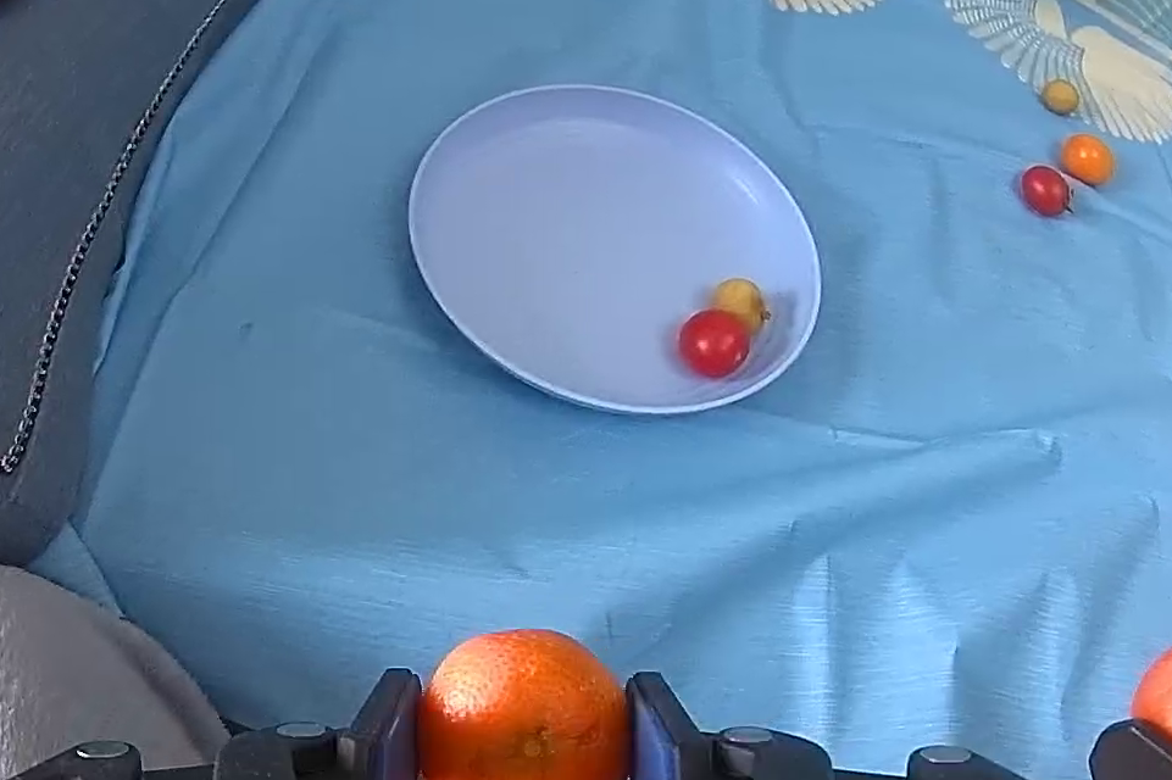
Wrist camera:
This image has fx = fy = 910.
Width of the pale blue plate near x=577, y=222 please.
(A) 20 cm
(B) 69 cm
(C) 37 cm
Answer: A
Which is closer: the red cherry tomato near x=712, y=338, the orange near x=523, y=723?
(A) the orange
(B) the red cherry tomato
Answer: A
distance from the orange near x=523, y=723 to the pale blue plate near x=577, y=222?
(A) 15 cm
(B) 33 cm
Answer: B
